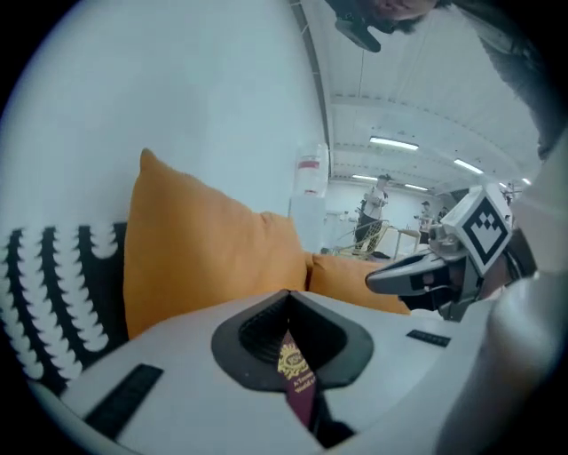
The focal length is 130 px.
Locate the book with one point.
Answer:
(296, 378)

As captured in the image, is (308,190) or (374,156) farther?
(374,156)

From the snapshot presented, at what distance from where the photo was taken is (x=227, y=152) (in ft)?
1.34

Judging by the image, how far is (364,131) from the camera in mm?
2496

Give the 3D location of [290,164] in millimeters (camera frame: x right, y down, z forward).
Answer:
(44, -493, 1002)

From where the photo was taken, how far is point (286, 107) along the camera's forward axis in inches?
29.40

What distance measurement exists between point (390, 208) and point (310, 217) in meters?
5.61

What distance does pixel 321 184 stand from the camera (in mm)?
1058

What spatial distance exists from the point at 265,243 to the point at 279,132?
755mm

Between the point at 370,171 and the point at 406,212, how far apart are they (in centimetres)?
235.9

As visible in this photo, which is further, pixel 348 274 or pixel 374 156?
pixel 374 156

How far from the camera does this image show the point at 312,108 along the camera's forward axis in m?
1.45

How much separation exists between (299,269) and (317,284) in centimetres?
7.3

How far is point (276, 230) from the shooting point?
38.8 cm

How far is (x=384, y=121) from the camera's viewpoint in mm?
1926

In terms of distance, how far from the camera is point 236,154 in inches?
17.79

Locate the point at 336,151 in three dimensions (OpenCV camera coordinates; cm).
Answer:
(152.2, -223.0, 349.7)

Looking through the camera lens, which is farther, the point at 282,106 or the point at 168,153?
the point at 282,106
